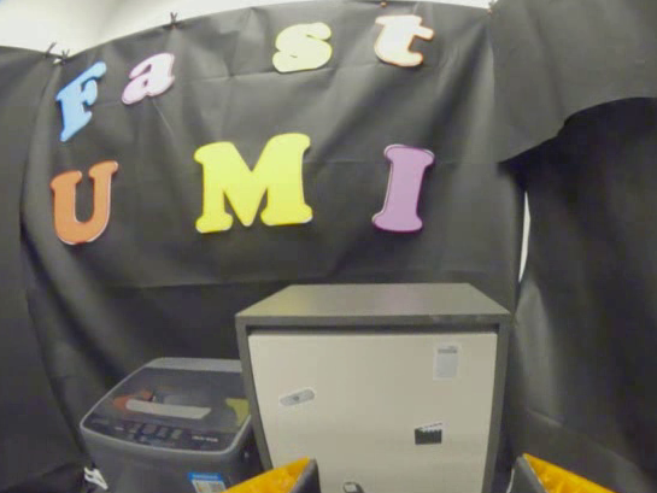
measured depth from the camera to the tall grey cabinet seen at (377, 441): 491 mm
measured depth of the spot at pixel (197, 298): 1175 mm
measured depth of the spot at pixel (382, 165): 1142 mm
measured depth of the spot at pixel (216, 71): 1168 mm
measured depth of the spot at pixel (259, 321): 507 mm
